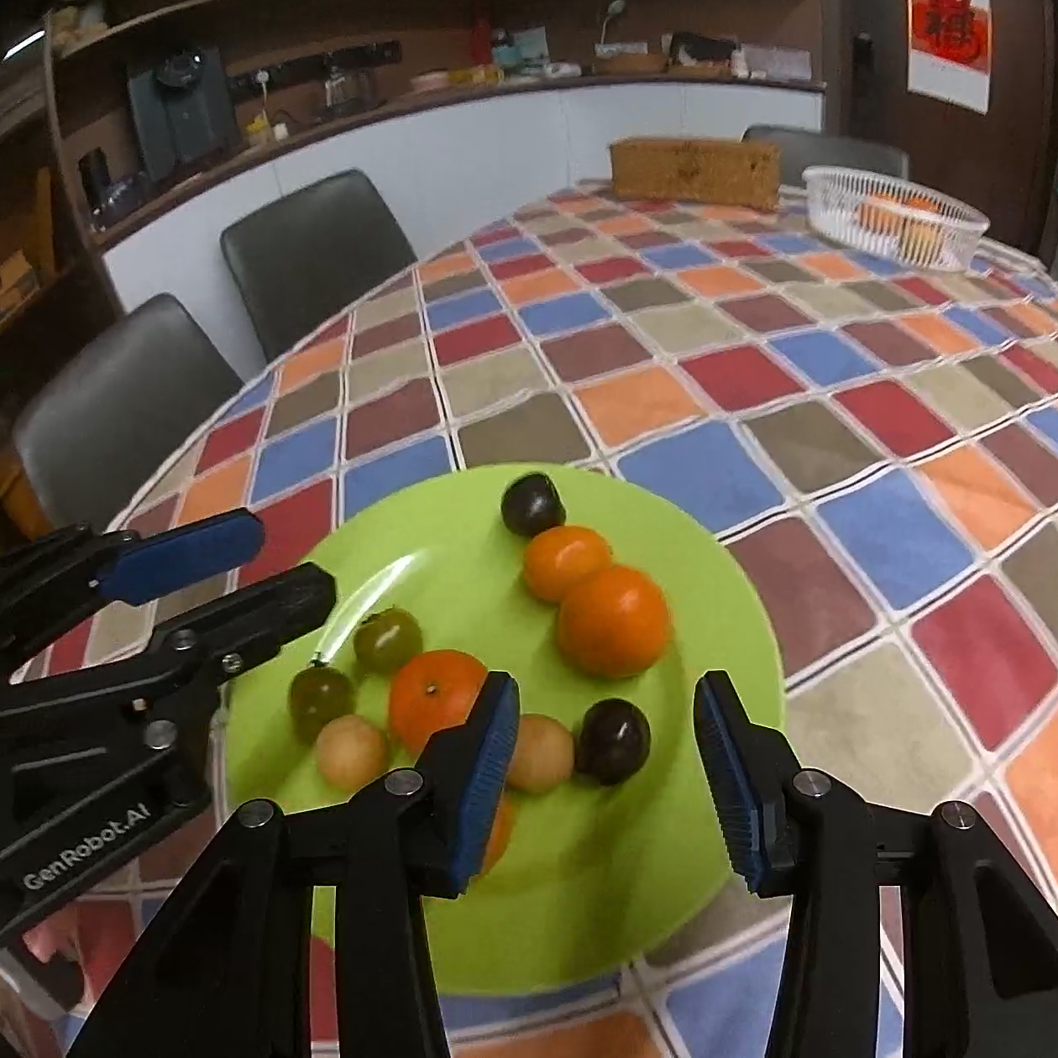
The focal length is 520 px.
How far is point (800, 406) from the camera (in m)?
0.295
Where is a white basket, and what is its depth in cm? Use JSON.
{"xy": [893, 211], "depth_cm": 42.1}
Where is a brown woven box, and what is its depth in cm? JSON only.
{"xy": [696, 173], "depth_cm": 60.4}
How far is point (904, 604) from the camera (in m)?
0.202
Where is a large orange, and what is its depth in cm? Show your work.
Position in the image: (614, 620)
Edges: (574, 666), (657, 584)
Size in the image = √((657 - 574)² + (666 - 584)²) = 117 px
Actual size ≈ 4.1 cm
Depth = focal length · actual size / size in the image = 520 · 4.1 / 117 = 18.2 cm
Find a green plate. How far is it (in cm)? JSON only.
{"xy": [432, 538], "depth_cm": 23.0}
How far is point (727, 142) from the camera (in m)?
0.606
